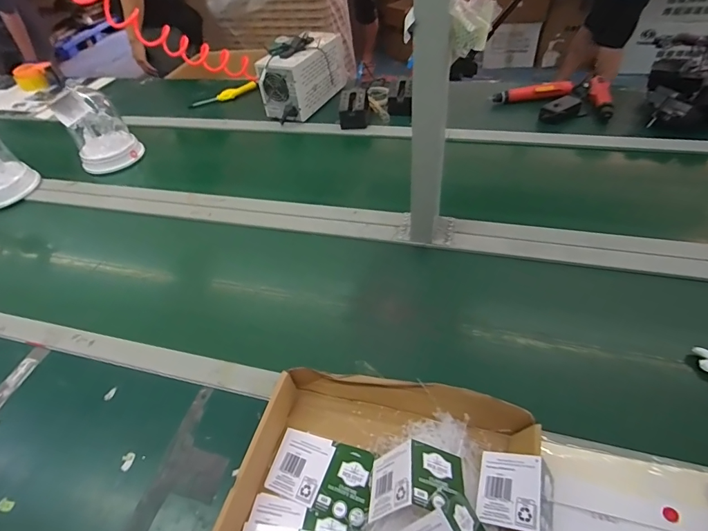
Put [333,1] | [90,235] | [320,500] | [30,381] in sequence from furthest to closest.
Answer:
[333,1] → [90,235] → [30,381] → [320,500]

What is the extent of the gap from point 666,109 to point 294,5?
1316mm

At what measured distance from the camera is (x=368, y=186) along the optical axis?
3.534ft

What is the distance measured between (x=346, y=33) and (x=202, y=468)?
178.4 cm

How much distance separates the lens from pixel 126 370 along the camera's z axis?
1.990 feet

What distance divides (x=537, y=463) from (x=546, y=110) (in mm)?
865

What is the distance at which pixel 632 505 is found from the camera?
437mm

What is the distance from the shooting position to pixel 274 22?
1.656 m

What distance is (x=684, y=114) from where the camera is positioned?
86.3 centimetres

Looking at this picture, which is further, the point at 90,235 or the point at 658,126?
the point at 90,235

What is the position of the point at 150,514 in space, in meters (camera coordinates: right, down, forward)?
(-0.239, 0.292, 0.469)

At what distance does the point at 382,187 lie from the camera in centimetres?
105.8

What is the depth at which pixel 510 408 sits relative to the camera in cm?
45.4

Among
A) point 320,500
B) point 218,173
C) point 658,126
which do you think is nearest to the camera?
point 320,500

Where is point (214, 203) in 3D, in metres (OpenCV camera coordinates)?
(-0.312, -0.139, 0.896)

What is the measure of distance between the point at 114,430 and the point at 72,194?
2.401 feet

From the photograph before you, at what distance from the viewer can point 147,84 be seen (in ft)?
4.855

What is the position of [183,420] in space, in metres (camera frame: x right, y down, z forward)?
(-0.234, 0.213, 0.548)

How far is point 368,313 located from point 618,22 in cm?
238.4

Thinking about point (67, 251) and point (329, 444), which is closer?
point (329, 444)

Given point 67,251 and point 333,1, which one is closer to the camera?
point 67,251

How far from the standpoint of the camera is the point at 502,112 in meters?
1.065

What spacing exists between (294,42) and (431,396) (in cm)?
98.8
